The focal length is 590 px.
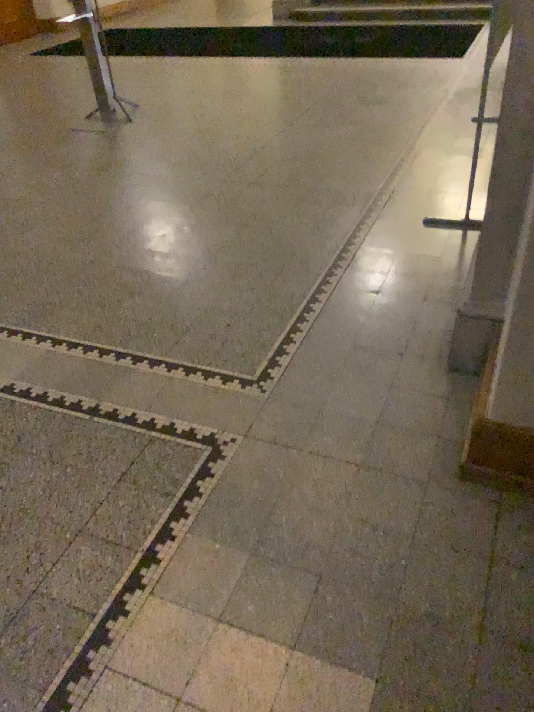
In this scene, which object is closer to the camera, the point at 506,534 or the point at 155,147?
the point at 506,534

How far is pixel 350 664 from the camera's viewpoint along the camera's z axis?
1.35 m

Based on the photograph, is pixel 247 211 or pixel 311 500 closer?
pixel 311 500

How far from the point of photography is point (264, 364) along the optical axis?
2273 millimetres

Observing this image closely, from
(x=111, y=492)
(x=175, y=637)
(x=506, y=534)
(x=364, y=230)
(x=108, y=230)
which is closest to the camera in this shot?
(x=175, y=637)

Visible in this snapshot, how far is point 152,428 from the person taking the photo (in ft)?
6.71

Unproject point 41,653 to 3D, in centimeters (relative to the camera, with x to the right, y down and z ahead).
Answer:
(-54, 74, 143)

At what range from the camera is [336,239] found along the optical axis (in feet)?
10.2

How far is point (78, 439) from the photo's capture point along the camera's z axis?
203cm

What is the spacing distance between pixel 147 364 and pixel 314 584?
3.76 feet

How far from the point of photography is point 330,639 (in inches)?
55.0

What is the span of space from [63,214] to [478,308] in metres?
2.68

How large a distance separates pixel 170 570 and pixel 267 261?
173 cm

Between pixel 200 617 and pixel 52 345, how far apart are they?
1.44m

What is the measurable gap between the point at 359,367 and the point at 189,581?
1.02m

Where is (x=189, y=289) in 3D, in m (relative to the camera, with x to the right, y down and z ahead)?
(-0.36, -0.28, 2.78)

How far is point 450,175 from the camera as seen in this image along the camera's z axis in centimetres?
365

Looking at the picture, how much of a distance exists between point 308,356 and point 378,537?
84cm

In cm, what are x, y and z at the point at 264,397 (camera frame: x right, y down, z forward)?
(-1, 18, 212)

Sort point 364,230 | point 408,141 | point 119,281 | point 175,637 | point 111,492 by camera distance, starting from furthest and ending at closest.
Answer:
1. point 408,141
2. point 364,230
3. point 119,281
4. point 111,492
5. point 175,637

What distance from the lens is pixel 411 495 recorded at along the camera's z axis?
173cm

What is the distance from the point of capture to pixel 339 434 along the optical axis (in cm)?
195

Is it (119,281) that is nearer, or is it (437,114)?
(119,281)
